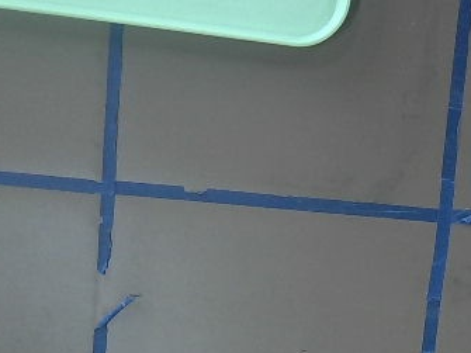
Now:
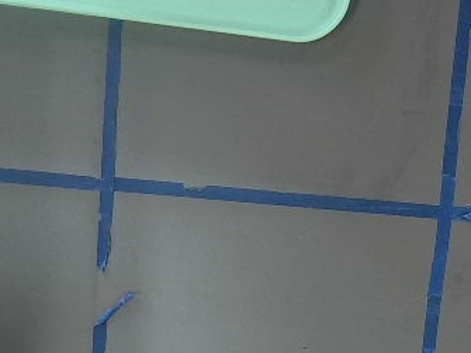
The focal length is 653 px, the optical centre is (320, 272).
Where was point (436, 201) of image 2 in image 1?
[436, 205]
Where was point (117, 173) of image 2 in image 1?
[118, 177]
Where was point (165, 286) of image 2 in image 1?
[165, 289]
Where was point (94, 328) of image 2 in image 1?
[95, 331]
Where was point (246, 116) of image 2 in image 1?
[247, 119]
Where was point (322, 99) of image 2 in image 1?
[322, 102]
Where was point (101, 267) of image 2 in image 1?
[102, 270]
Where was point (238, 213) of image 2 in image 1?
[238, 216]
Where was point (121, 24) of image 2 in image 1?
[122, 28]
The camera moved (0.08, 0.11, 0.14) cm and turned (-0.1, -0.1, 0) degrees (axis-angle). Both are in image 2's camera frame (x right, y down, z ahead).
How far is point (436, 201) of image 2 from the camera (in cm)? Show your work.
Match in image 1: (436, 205)
Lens distortion: small
Corrected for the turn = (436, 205) rotated by (0.1, 0.1, 0) degrees = (437, 204)
Disparity in y = 204 - 201 = 3 px, too small to triangulate
Depth by eye ≈ 46.7 cm
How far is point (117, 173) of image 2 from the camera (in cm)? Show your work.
Match in image 1: (118, 177)
Lens distortion: small
Corrected for the turn = (118, 177) rotated by (0.1, 0.1, 0) degrees = (119, 176)
Disparity in y = 176 - 173 = 3 px, too small to triangulate
Depth by eye ≈ 46.4 cm
